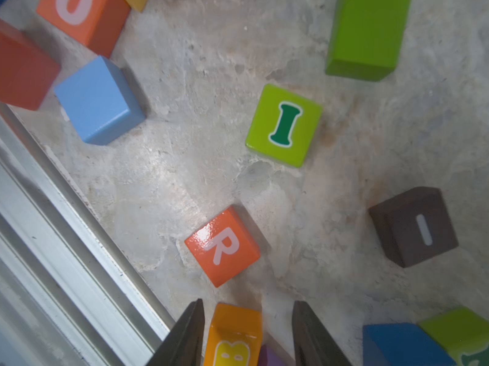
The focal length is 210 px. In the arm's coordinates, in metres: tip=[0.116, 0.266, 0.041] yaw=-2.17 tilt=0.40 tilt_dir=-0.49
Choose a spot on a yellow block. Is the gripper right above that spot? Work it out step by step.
Yellow block: at (235, 336)
Going straight down, the gripper lands at: (252, 277)
Gap right in the image ≈ -0.008 m
Gap up in the image ≈ -0.022 m
Image right, in the arm's axes = (cos(yaw), sin(yaw)) = (cos(-2.17), sin(-2.17)) = (-0.564, -0.826)
Image up, in the arm's axes = (-sin(yaw), cos(yaw)) = (0.826, -0.564)
Move = gap right · image right + gap up · image up = -0.008 · (-0.564, -0.826) + (-0.022) · (0.826, -0.564) = (-0.014, 0.019) m
New position = tip + move = (0.116, 0.266) + (-0.014, 0.019) = (0.102, 0.285) m
Distance to move = √((-0.014)² + 0.019²) = 0.024 m
Lined up (within 0.02 m)? 0.024 ≥ 0.02, so no
